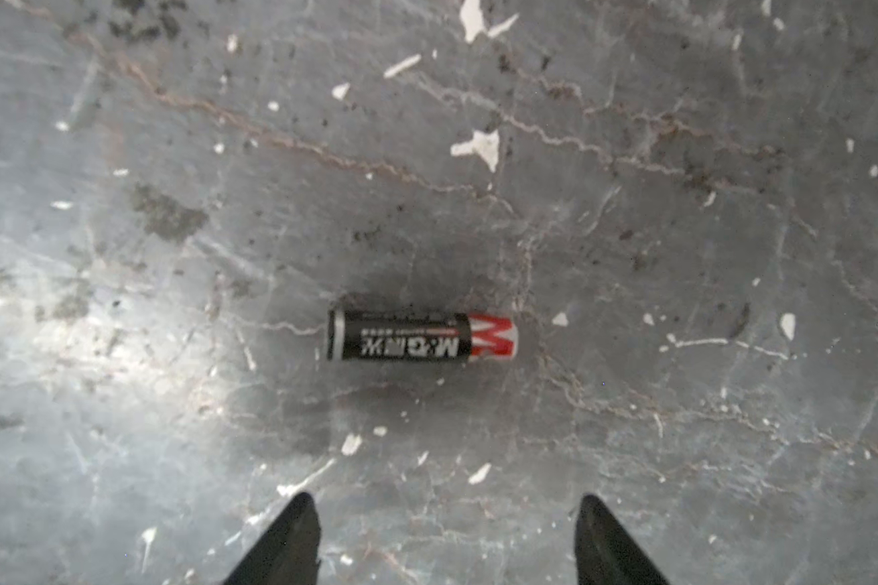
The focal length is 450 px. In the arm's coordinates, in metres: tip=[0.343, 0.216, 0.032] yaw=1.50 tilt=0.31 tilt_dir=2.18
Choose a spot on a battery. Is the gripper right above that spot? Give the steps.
Battery: at (421, 335)
Where the gripper would land: (424, 443)
Gap right in the image ~ -0.001 m
Gap up in the image ~ 0.031 m
Image right, in the arm's axes = (cos(yaw), sin(yaw)) = (cos(1.50), sin(1.50)) = (0.071, 0.997)
Image up, in the arm's axes = (-sin(yaw), cos(yaw)) = (-0.997, 0.071)
Move = gap right * image right + gap up * image up = -0.001 * (0.071, 0.997) + 0.031 * (-0.997, 0.071) = (-0.031, 0.001) m
Target = tip + move = (0.343, 0.216) + (-0.031, 0.001) = (0.312, 0.217) m
Length of the move = sqrt((-0.031)**2 + 0.001**2) = 0.031 m
Lined up (within 0.02 m)? 0.031 >= 0.02, so no
